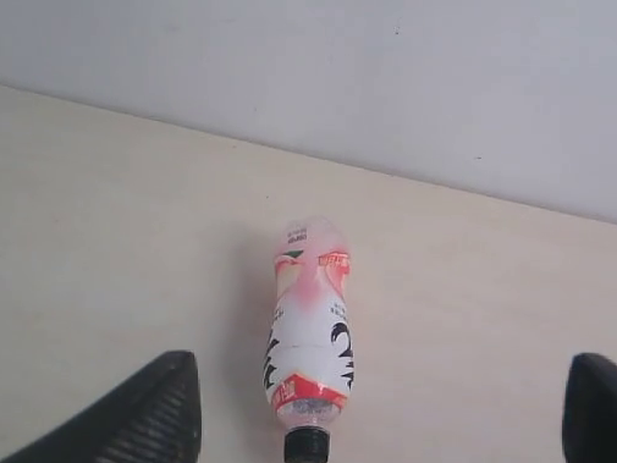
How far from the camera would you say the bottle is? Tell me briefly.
44.2 cm from the camera.
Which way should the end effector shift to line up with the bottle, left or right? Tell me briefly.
Looks like left.
